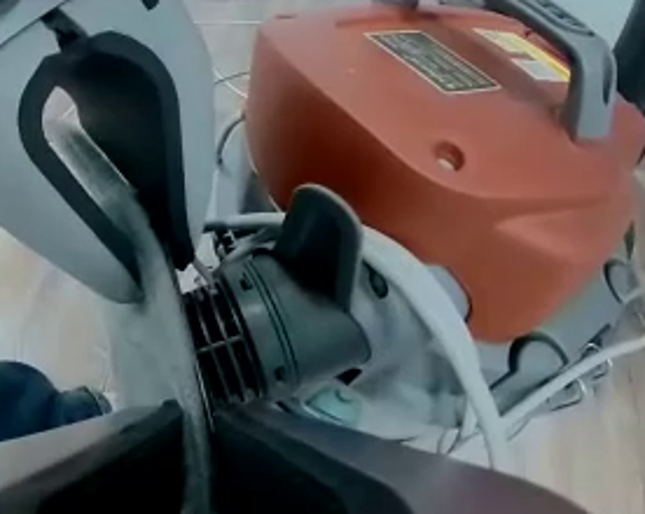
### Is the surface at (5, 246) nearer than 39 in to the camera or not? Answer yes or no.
yes

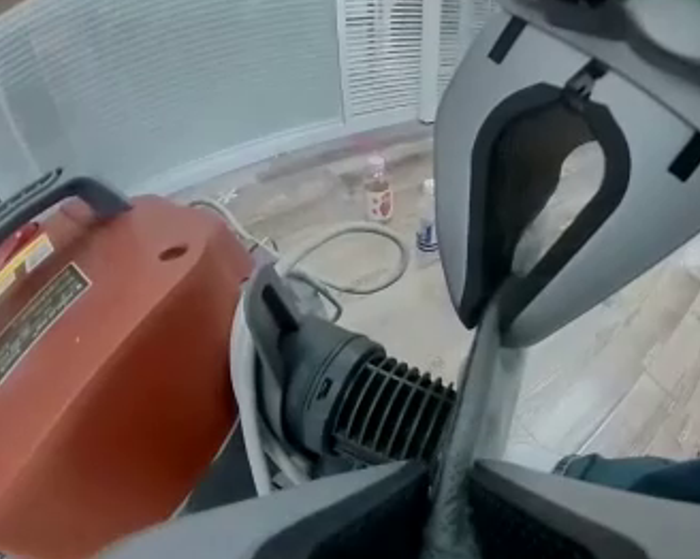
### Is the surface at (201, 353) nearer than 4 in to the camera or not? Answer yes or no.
no

